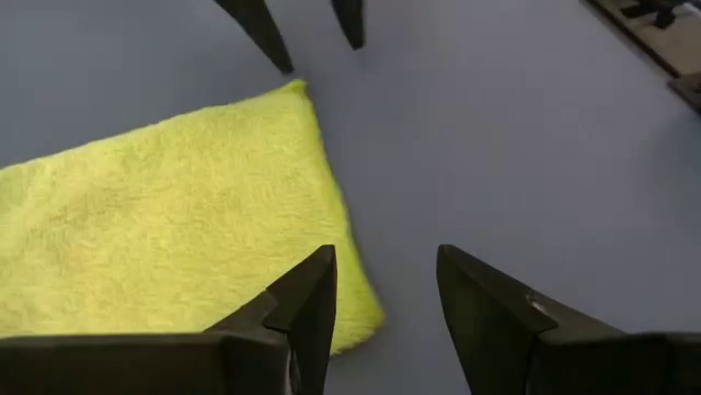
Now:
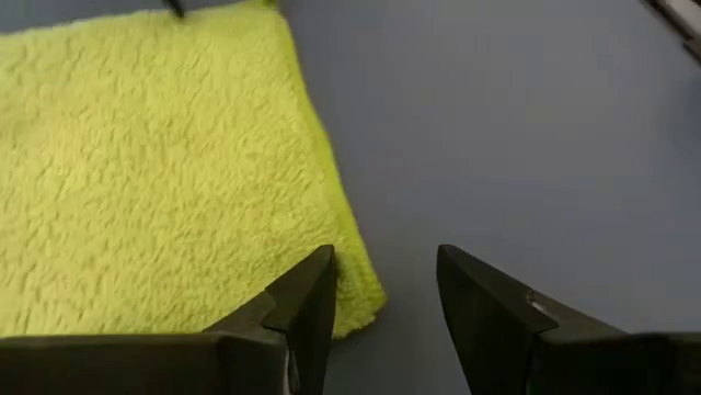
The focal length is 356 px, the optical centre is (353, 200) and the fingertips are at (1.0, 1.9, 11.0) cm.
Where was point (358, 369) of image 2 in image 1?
[362, 376]
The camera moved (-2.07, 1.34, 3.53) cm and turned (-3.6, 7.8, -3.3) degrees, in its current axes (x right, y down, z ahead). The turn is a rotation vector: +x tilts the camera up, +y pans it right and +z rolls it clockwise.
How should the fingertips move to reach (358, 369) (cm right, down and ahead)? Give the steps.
In image 1: (362, 376)
Lens distortion: small
With the camera's turn undone = (362, 376) rotated by (3.6, -7.8, 3.3) degrees = (304, 349)
Shift in x = 304 - 358 = -54 px
Pixels from centre = 304 - 353 = -49 px
Depth = (focal length × move right - pixels from centre × move ahead) / shift = (356 × (-2.07) - (-49) × 3.53) / (-54) = (-736.92 - (-172.97)) / (-54) = -563.95 / (-54) = 10.4 cm
Right of the camera = (x - centre x) × depth / focal length = (358 - 353) × 10.4 / 356 = 0.1 cm
Down from the camera = (y - centre y) × depth / focal length = (369 - 200) × 10.4 / 356 = 4.9 cm
From the fingertips = (right, down, depth) - fingertips = (0.1, 4.9, 10.4) - (1.0, 1.9, 11.0) = (-0.9, 3.0, -0.6) cm
Would closing now pinch that exact spot? no
